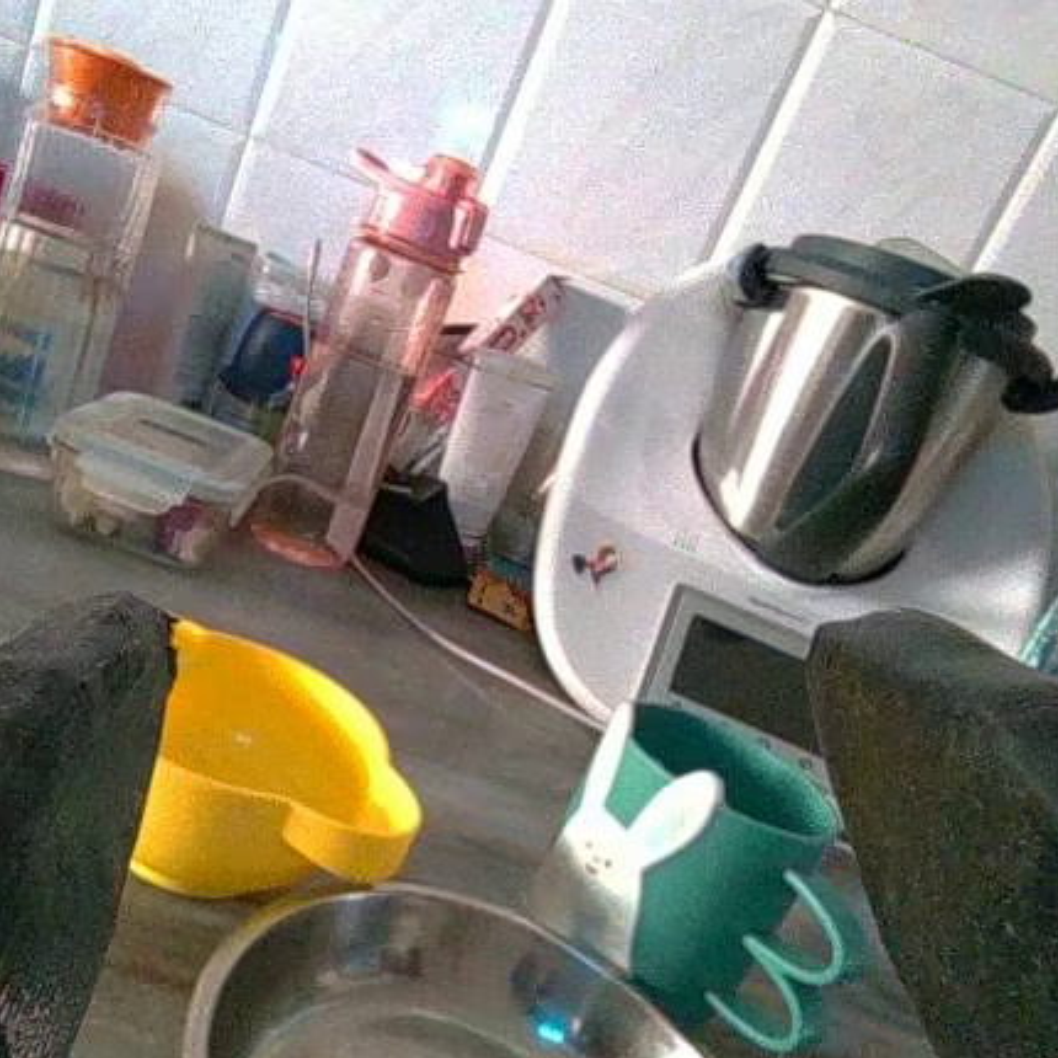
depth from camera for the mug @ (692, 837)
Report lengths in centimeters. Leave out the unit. 30.2
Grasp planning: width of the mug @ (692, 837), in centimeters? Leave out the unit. 9.5
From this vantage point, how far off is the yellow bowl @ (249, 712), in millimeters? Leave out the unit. 361
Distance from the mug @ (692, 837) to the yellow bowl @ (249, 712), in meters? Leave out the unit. 0.158
